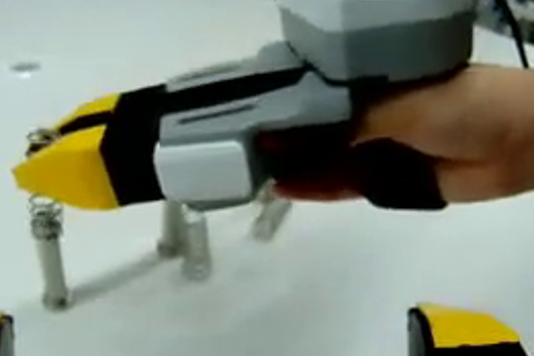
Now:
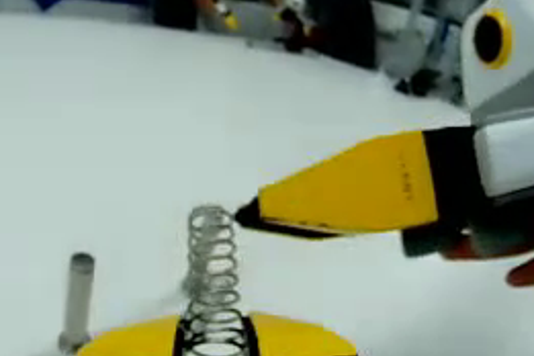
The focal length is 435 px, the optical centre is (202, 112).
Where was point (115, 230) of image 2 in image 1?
hidden
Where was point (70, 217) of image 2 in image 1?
hidden
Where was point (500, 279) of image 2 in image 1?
hidden
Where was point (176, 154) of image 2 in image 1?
hidden
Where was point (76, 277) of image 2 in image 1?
hidden
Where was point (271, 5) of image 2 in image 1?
out of view
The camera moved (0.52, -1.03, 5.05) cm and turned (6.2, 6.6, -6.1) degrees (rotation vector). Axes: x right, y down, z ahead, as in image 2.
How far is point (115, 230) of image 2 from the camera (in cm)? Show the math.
In image 1: hidden, so can't triangulate
Depth by eye ≈ 29.8 cm
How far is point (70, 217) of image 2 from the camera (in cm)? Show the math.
In image 1: hidden, so can't triangulate
Depth by eye ≈ 29.9 cm
